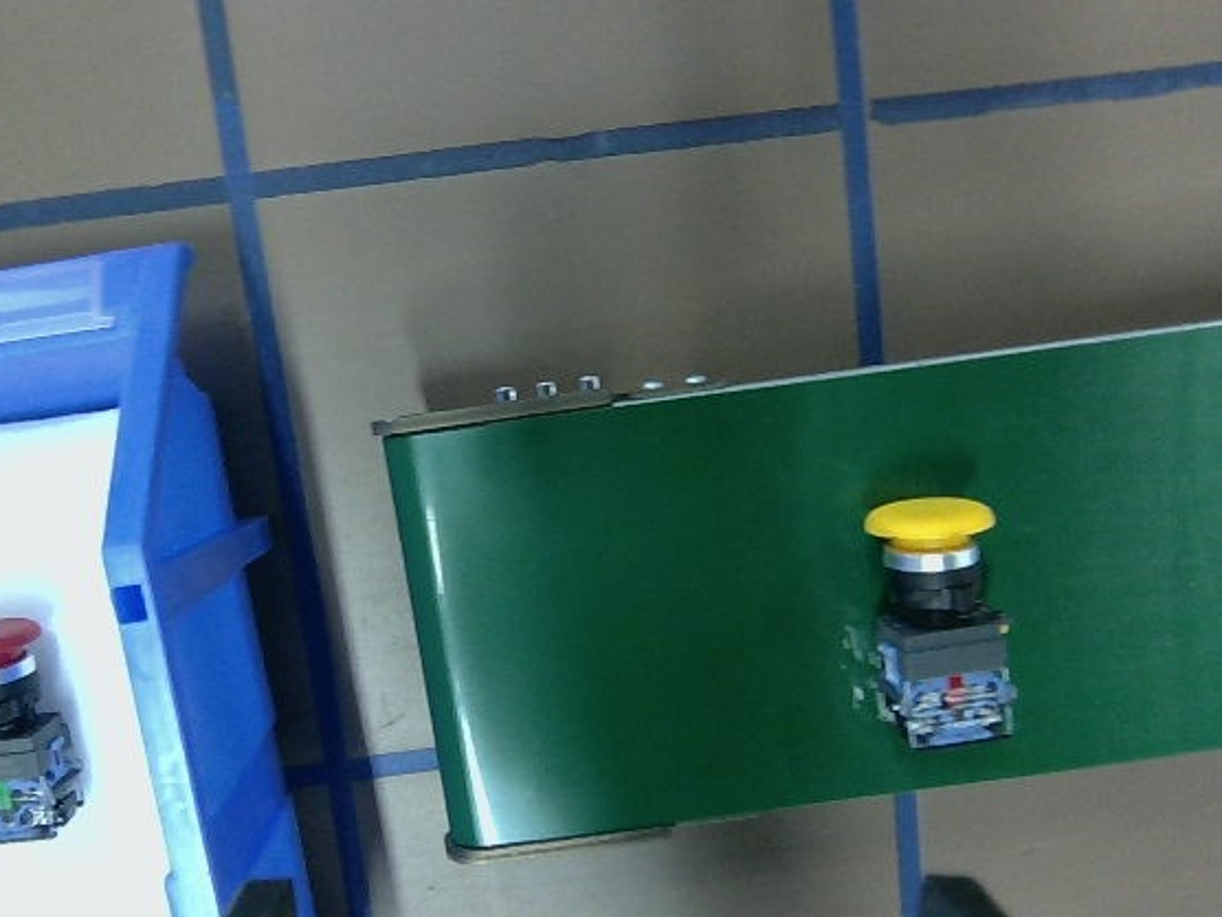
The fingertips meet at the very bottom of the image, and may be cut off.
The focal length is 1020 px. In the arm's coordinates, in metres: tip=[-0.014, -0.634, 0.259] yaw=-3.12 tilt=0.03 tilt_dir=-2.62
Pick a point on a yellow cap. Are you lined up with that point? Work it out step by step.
Yellow cap: at (924, 526)
Where the gripper would land: (564, 640)
Gap right in the image: about 0.117 m
Gap up in the image: about 0.040 m
Image right, in the arm's axes = (cos(yaw), sin(yaw)) = (cos(-3.12), sin(-3.12)) = (-1.000, -0.022)
Image up, in the arm's axes = (-sin(yaw), cos(yaw)) = (0.022, -1.000)
Move = gap right * image right + gap up * image up = 0.117 * (-1.000, -0.022) + 0.040 * (0.022, -1.000) = (-0.116, -0.043) m
Goal = tip + move = (-0.014, -0.634) + (-0.116, -0.043) = (-0.130, -0.677) m
Distance to move = sqrt((-0.116)^2 + (-0.043)^2) = 0.124 m
Lined up (within 0.02 m)? 0.124 >= 0.02, so no
